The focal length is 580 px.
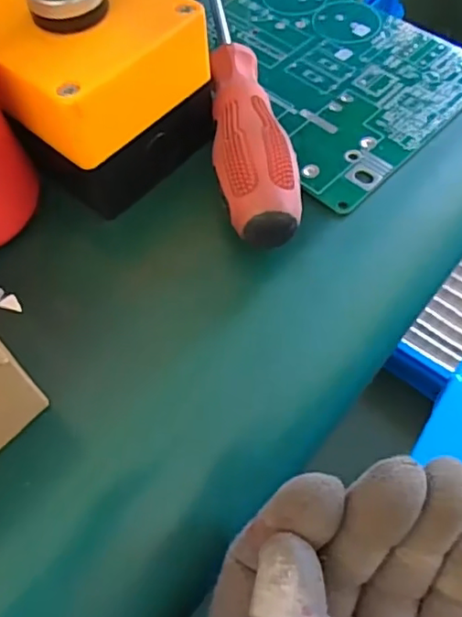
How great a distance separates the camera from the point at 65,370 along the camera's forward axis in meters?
0.224

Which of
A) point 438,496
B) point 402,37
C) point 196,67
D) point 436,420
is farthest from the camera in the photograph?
point 402,37

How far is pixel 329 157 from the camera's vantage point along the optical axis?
26.1cm

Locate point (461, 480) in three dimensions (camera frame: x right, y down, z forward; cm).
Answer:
(7.1, 5.3, 18.1)

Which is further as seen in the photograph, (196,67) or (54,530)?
(196,67)

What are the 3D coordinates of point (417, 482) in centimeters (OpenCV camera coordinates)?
(5.5, 5.2, 17.5)

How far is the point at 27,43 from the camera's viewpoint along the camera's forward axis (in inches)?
8.49

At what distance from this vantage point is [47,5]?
8.21 inches

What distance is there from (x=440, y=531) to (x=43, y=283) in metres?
0.172

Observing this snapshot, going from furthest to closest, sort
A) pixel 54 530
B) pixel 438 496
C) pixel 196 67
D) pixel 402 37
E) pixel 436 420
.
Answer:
pixel 402 37 → pixel 436 420 → pixel 196 67 → pixel 54 530 → pixel 438 496

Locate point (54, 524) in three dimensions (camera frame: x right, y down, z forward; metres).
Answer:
(-0.064, 0.078, 0.211)

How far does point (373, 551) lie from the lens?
182 mm

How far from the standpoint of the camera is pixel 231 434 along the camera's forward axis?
0.765 ft

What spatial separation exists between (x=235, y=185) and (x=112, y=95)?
54 millimetres

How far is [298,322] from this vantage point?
24.3 centimetres

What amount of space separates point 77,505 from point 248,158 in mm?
145

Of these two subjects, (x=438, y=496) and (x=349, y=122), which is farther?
(x=349, y=122)

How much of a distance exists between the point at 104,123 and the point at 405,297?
152 mm

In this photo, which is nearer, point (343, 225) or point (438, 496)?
point (438, 496)

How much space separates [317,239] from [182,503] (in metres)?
0.119

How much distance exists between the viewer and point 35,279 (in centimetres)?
23.8

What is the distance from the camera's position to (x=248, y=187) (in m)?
0.216
